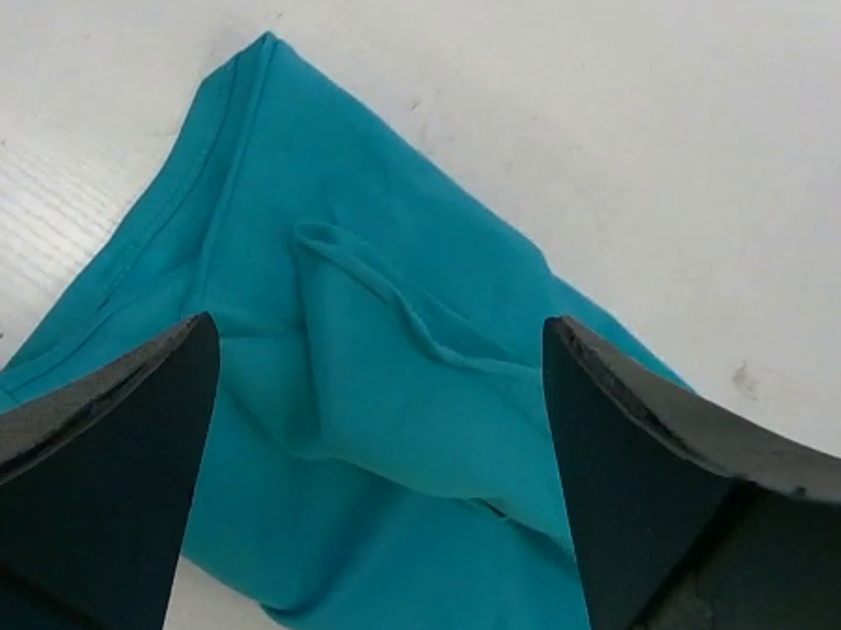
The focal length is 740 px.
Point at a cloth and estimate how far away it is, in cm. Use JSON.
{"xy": [379, 498], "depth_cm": 27.6}
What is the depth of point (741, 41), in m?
0.395
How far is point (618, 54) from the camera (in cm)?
36.5
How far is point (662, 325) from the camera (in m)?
0.356
